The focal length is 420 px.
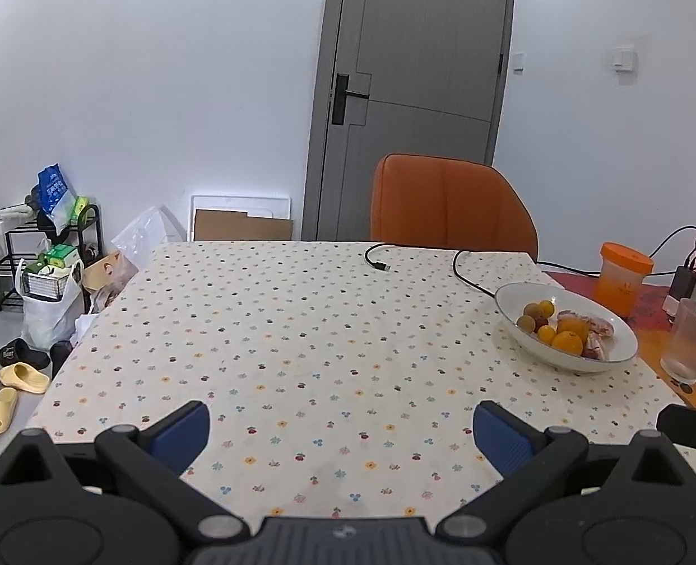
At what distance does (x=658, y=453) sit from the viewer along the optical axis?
71 mm

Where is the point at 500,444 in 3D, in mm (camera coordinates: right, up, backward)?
(46, -48, -112)

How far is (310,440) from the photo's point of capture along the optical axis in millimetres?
314

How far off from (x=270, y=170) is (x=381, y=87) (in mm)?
638

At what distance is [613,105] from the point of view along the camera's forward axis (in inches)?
43.41

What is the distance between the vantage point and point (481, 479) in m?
0.28

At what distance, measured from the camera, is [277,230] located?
6.190 ft

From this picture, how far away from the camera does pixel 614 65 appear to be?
104.4cm

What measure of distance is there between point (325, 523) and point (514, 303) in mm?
540

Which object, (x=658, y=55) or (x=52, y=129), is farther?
(x=52, y=129)

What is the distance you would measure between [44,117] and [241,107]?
1018mm

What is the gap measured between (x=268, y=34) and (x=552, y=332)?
172.7cm

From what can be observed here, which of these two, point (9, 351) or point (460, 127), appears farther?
point (460, 127)

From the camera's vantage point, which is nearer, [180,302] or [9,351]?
[180,302]

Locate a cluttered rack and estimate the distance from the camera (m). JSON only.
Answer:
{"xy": [40, 246], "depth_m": 1.654}

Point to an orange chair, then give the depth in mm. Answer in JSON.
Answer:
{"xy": [452, 208], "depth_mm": 966}

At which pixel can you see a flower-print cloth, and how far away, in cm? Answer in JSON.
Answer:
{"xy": [291, 336], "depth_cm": 45.3}

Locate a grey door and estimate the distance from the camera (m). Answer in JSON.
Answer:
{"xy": [414, 82], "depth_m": 1.770}

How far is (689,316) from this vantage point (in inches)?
16.58

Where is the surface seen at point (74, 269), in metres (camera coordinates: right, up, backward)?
(-1.153, 0.070, -1.492)

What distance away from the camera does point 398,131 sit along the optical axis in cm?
185.6
